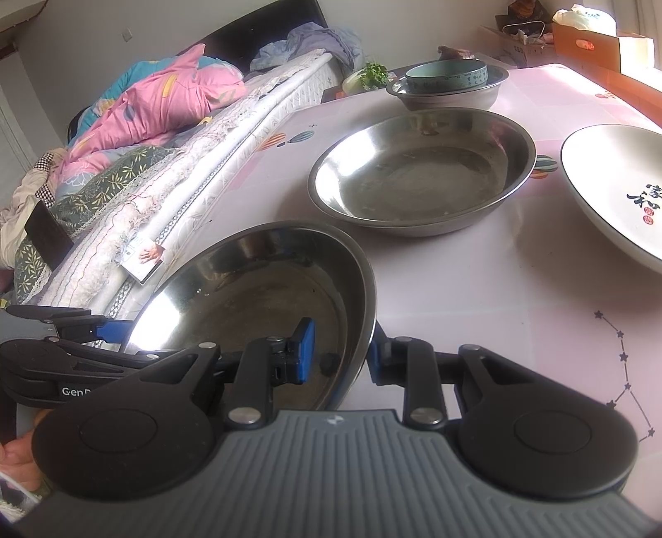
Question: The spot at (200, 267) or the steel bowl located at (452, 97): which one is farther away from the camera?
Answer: steel bowl located at (452, 97)

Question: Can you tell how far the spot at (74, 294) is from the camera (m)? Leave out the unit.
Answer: 0.260

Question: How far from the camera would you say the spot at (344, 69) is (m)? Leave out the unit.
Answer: 1.436

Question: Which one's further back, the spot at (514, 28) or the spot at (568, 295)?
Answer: spot at (514, 28)

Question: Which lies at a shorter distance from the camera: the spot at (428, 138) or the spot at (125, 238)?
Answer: spot at (428, 138)

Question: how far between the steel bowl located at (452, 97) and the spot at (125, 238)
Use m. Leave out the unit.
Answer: 0.438

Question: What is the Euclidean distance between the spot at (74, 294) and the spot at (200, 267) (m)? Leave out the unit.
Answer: 0.211

